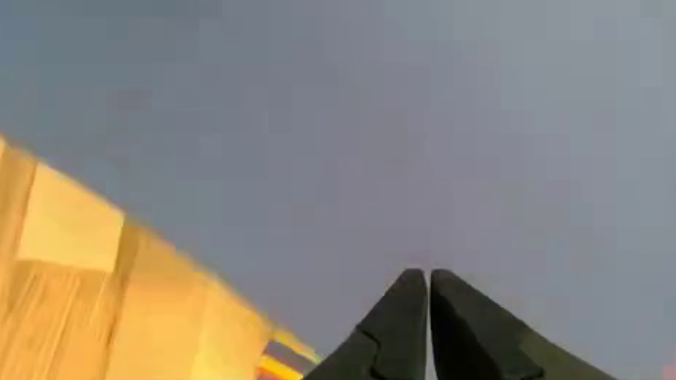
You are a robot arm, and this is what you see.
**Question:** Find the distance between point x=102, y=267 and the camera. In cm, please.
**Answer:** 23 cm or so.

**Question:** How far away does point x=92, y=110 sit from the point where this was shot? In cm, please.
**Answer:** It's roughly 23 cm from the lens.

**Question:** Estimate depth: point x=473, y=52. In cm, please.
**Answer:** It's roughly 23 cm from the lens.

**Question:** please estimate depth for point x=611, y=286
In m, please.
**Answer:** It's roughly 0.21 m from the lens.

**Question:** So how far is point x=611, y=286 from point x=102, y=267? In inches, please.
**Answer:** roughly 9 in

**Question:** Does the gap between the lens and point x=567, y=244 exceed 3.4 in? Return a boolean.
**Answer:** true

